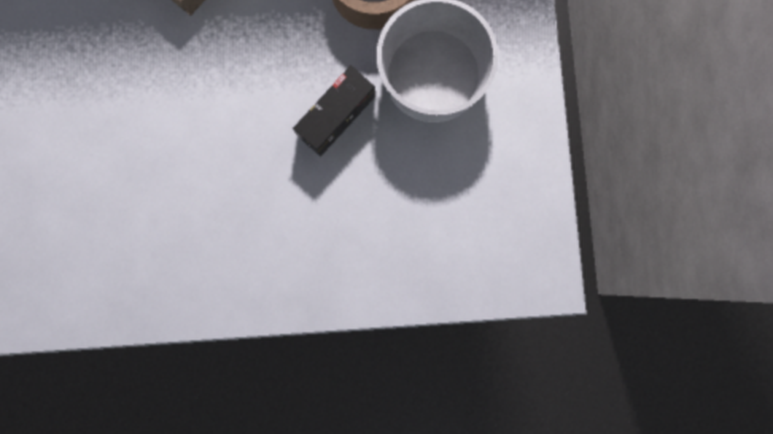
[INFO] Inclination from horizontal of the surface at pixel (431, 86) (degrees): 0
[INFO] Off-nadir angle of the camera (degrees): 5
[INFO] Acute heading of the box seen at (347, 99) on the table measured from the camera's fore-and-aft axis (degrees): 44
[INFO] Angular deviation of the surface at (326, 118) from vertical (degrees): 90
